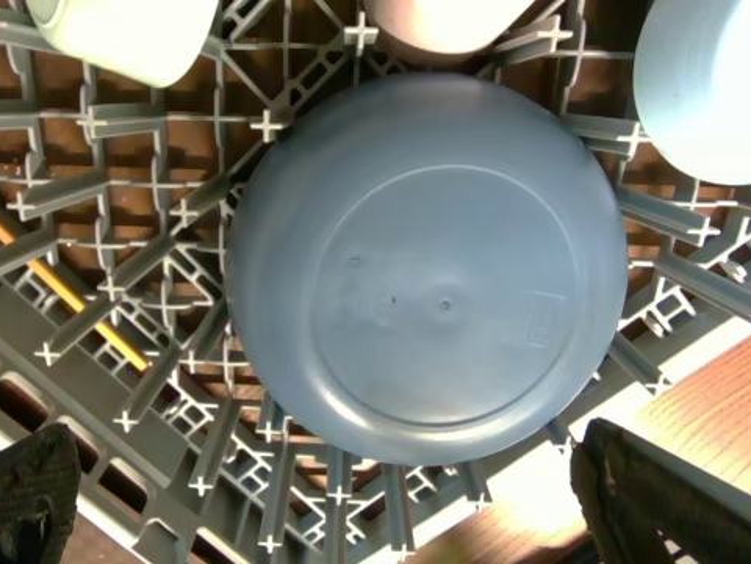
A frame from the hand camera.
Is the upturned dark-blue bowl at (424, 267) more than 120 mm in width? yes
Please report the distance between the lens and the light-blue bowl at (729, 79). about 194 mm
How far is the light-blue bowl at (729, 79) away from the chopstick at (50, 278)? about 357 mm
